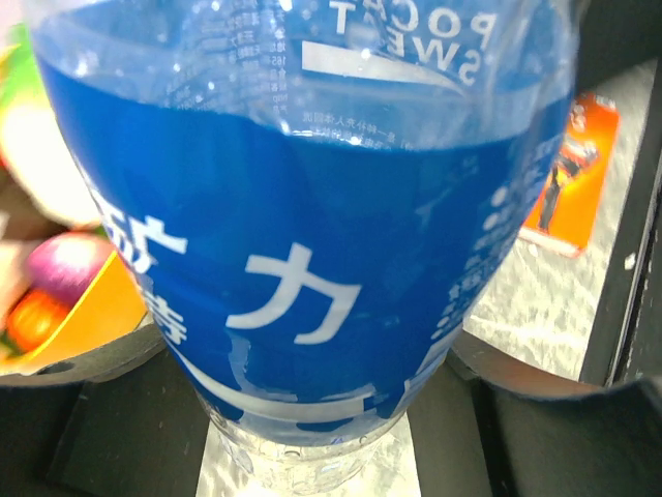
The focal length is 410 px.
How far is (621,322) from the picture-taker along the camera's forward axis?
0.388 metres

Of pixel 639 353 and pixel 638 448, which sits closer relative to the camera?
pixel 638 448

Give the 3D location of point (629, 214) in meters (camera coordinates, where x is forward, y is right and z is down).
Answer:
(0.429, 0.321, -0.039)

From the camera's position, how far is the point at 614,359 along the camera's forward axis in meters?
0.376

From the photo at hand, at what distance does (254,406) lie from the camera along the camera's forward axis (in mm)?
75

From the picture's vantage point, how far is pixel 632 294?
15.64 inches

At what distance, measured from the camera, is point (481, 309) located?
39.1cm

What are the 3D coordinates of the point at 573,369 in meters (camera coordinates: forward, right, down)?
(0.368, 0.224, 0.108)

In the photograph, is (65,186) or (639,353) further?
(639,353)

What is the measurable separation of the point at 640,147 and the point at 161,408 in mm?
561

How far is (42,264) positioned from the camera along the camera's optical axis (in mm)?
296

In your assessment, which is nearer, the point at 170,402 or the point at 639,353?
the point at 170,402

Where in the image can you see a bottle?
(310,259)

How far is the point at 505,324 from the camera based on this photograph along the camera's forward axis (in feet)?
1.263

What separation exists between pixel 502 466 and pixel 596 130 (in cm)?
49.0

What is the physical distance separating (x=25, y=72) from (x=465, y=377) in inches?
14.75

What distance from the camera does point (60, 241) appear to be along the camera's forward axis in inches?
11.94

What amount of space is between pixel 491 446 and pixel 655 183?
0.514 m
